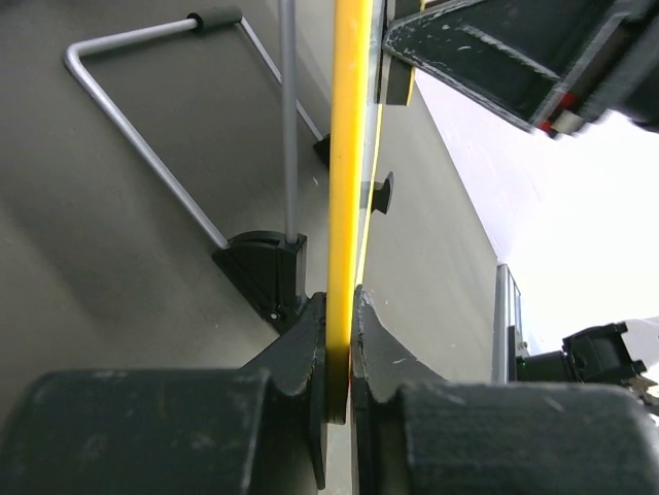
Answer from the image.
Report the depth value at the point at (349, 134). (in millimeters) Digits only.
Answer:
74
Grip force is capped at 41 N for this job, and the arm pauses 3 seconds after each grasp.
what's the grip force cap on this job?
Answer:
The grip force is capped at 41 N.
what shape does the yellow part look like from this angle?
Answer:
Long, narrow straight strip
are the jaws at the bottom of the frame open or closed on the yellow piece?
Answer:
Closed
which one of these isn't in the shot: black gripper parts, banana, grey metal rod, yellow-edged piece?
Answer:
Banana
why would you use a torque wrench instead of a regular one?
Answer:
A torque wrench lets you tighten a fastener to a set torque so it isn't too loose or too tight.
